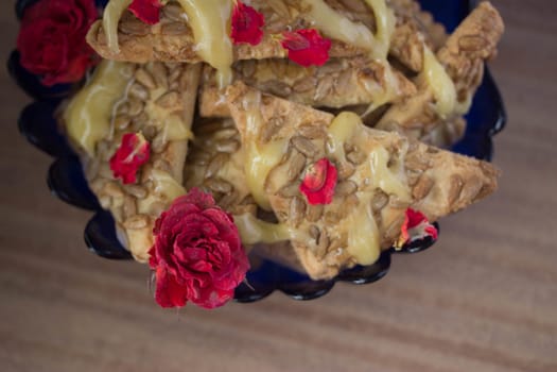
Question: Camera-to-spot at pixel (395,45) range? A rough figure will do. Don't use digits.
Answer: forty centimetres

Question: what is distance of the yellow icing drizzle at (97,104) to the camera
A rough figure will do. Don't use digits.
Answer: forty centimetres

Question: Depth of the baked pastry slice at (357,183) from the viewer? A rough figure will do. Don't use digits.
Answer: thirty-eight centimetres

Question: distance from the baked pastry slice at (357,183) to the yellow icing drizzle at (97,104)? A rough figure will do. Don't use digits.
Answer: nine centimetres

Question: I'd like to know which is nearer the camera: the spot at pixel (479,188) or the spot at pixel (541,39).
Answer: the spot at pixel (479,188)

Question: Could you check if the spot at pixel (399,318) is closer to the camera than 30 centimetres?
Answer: no

